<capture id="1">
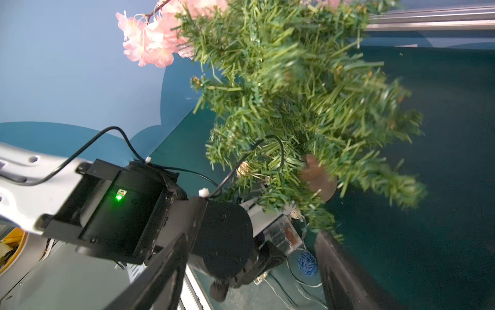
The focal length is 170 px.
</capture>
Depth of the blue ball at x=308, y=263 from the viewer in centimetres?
Around 30.2 cm
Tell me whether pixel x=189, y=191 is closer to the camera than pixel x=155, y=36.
No
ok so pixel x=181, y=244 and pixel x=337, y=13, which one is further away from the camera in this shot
Pixel x=337, y=13
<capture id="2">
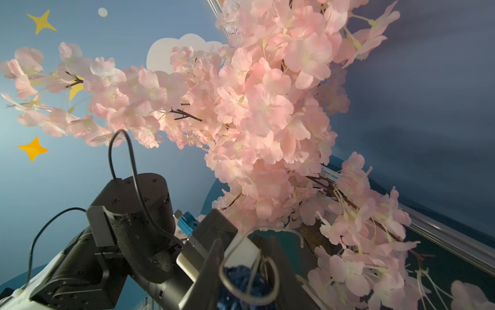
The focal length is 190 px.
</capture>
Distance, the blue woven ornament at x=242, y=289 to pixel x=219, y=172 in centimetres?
Around 13.4 cm
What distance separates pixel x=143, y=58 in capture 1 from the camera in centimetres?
Around 27.8 cm
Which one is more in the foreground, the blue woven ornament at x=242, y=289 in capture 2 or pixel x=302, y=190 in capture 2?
The blue woven ornament at x=242, y=289 in capture 2
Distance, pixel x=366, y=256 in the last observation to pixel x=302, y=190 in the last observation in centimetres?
Around 11.5 cm
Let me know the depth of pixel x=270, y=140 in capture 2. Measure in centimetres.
Around 16.9 cm
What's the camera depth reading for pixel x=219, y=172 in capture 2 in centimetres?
Around 20.9 cm
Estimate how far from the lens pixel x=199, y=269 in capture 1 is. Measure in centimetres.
Around 12.6 cm
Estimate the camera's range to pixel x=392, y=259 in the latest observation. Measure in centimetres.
Around 19.1 cm
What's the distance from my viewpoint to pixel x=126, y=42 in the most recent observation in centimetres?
Around 55.7 cm
